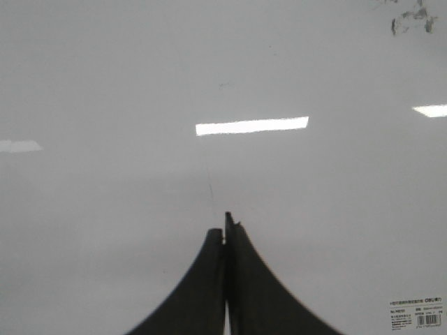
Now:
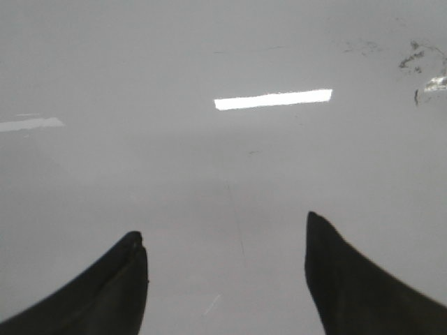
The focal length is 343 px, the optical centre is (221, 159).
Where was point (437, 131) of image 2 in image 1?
[416, 63]
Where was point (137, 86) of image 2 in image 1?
[97, 10]
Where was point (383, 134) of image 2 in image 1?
[360, 65]
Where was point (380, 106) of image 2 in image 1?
[356, 36]
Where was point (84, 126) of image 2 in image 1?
[36, 54]
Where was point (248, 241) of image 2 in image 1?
[217, 184]
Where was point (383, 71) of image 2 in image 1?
out of view
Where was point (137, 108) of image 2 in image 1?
[96, 34]
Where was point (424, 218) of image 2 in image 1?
[407, 157]
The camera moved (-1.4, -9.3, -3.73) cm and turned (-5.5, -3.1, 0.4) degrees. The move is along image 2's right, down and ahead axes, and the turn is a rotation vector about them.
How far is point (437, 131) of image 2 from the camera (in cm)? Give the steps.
Same point in image 1: (416, 63)
Lens distortion: small
Without the rotation = (416, 63) rotated by (5.5, 3.1, -0.4) degrees = (448, 21)
Disparity in y = 21 - 131 = -110 px
Pixels from centre = 21 - 159 = -138 px
Depth = (focal length * move down - pixels from centre * move ahead) / disparity = (343 * (-9.3) - (-138) * (-3.73)) / (-110) = (-3189.9 - 514.74) / (-110) = -3704.64 / (-110) = 33.7 cm
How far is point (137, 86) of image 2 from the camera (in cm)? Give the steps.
Same point in image 1: (97, 10)
Lens distortion: small
Without the rotation = (97, 10) rotated by (5.5, 3.1, -0.4) degrees = (111, -27)
Disparity in y = -27 - 86 = -113 px
Pixels from centre = -27 - 159 = -186 px
Depth = (focal length * move down - pixels from centre * move ahead) / disparity = (343 * (-9.3) - (-186) * (-3.73)) / (-113) = (-3189.9 - 693.78) / (-113) = -3883.68 / (-113) = 34.4 cm
